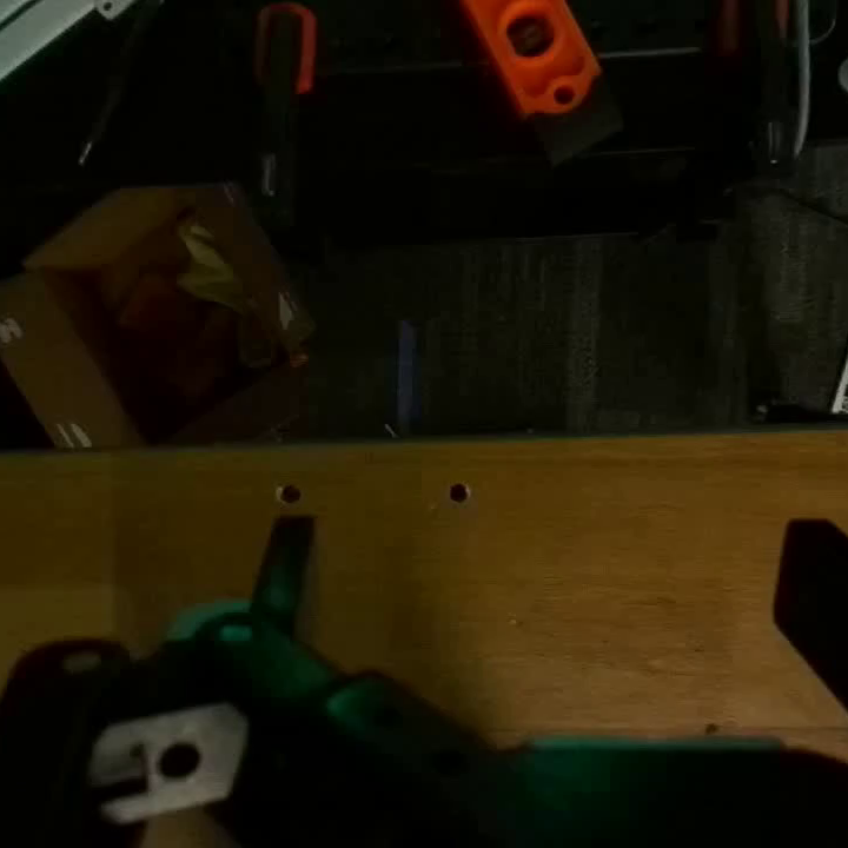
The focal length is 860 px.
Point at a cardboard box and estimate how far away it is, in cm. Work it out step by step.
Location: (145, 325)
Opposite edges: (34, 411), (278, 259)
Size in pixels = √((278 − 34)² + (411 − 259)²) = 287 px
True size ≈ 39.0 cm
Depth = focal length × true size ÷ size in pixels = 860 × 39.0 ÷ 287 = 116.9 cm
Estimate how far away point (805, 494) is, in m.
0.40
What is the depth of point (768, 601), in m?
0.40
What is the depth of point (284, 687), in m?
0.10
